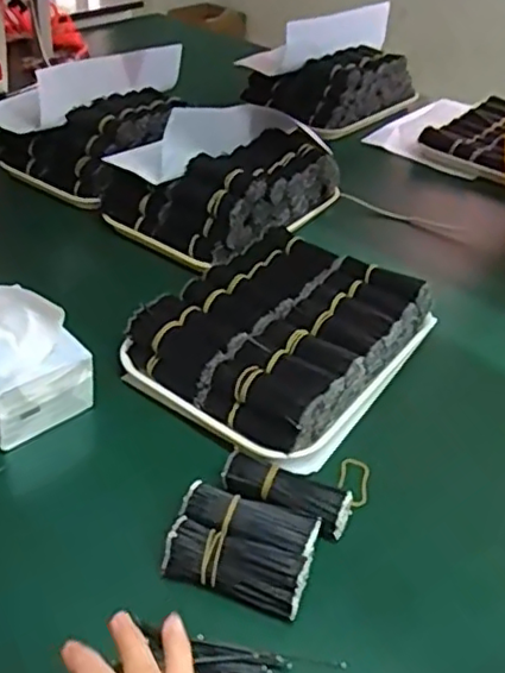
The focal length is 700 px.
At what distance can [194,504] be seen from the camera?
21.60 inches

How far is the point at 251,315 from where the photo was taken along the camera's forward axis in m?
0.69

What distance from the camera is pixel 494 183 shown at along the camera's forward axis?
1045 mm

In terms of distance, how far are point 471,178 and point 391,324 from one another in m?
0.50

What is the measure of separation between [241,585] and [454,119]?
0.97m

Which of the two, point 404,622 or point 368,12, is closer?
point 404,622

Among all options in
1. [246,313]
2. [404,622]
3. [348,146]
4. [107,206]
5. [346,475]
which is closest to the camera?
[404,622]

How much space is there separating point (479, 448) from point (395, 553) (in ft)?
0.52

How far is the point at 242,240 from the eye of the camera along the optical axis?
83.3 centimetres

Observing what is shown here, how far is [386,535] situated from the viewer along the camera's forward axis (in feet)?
1.91

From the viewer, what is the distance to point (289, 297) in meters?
0.72

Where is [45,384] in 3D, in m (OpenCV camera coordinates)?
(-0.178, 0.041, 0.599)

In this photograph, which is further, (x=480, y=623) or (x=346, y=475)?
(x=346, y=475)

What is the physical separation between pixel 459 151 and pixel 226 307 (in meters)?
0.59

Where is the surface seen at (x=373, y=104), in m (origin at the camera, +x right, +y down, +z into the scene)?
(0.215, -0.412, 1.208)

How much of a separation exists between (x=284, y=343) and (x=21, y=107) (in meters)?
0.59

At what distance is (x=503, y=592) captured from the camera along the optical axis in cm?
55.3

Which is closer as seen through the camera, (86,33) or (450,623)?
(450,623)

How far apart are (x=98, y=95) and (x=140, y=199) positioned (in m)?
0.24

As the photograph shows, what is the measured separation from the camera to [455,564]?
0.57m

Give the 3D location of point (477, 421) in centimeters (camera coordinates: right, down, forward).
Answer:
(21.8, 8.1, 70.1)

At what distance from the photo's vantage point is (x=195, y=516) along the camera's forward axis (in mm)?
543

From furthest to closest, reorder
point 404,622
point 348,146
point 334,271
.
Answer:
1. point 348,146
2. point 334,271
3. point 404,622
